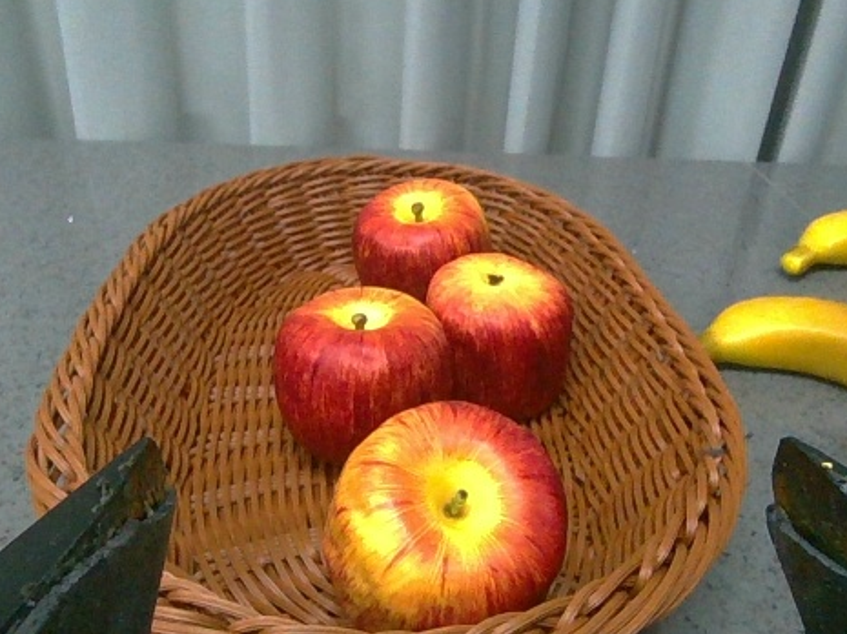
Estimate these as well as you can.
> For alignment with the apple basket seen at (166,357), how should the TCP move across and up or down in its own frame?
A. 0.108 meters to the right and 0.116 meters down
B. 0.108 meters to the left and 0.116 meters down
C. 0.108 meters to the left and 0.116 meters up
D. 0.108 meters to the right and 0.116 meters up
B.
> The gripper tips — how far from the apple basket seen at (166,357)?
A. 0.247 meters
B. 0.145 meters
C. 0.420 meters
A.
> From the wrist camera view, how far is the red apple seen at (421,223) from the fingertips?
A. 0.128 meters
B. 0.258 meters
B.
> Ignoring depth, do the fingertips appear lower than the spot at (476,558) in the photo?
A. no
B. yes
A.
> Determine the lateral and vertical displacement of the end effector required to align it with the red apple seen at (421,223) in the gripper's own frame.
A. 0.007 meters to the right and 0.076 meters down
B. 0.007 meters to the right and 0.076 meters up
A.
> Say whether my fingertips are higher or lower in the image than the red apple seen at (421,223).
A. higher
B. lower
B.
